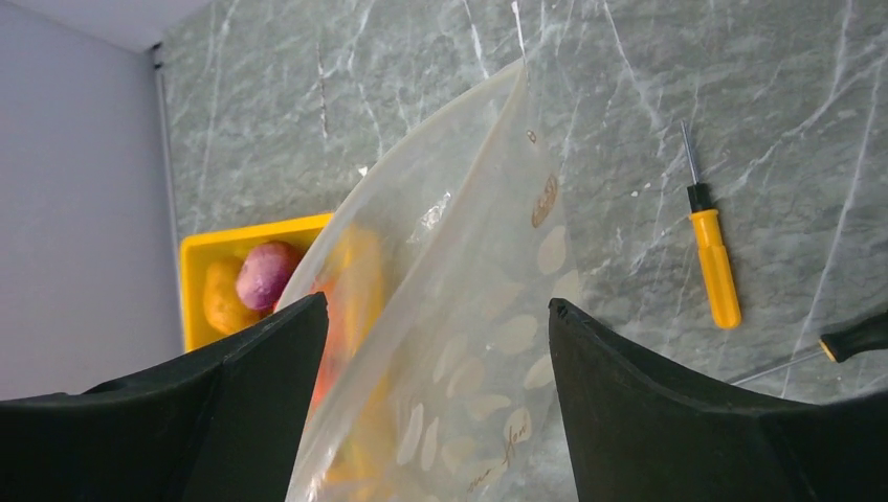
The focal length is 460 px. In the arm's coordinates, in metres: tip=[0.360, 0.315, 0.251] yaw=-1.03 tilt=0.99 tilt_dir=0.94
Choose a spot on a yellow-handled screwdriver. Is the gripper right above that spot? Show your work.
Yellow-handled screwdriver: pixel (704, 213)
Going straight down, the gripper lands at: (600, 276)
Error right in the picture ~ 0.073 m
Error up in the picture ~ 0.045 m
Picture right, in the arm's axes = (cos(yaw), sin(yaw)) = (cos(-1.03), sin(-1.03)) = (0.515, -0.857)
Picture up, in the arm's axes = (-sin(yaw), cos(yaw)) = (0.857, 0.515)
Move = error right * picture right + error up * picture up = 0.073 * (0.515, -0.857) + 0.045 * (0.857, 0.515) = (0.076, -0.039) m
Goal = tip + move = (0.360, 0.315) + (0.076, -0.039) = (0.436, 0.276) m
Length of the move = sqrt(0.076**2 + (-0.039)**2) = 0.085 m
Lined up (within 0.02 m)? 0.085 >= 0.02, so no
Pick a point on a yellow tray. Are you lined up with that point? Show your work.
Yellow tray: pixel (211, 246)
Going straight down, the gripper lands at: (600, 276)
Error right in the picture ~ -0.389 m
Error up in the picture ~ 0.024 m
Picture right, in the arm's axes = (cos(yaw), sin(yaw)) = (cos(-1.03), sin(-1.03)) = (0.515, -0.857)
Picture up, in the arm's axes = (-sin(yaw), cos(yaw)) = (0.857, 0.515)
Move = error right * picture right + error up * picture up = -0.389 * (0.515, -0.857) + 0.024 * (0.857, 0.515) = (-0.180, 0.346) m
Goal = tip + move = (0.360, 0.315) + (-0.180, 0.346) = (0.180, 0.661) m
Length of the move = sqrt((-0.180)**2 + 0.346**2) = 0.390 m
Lined up (within 0.02 m)? 0.390 >= 0.02, so no
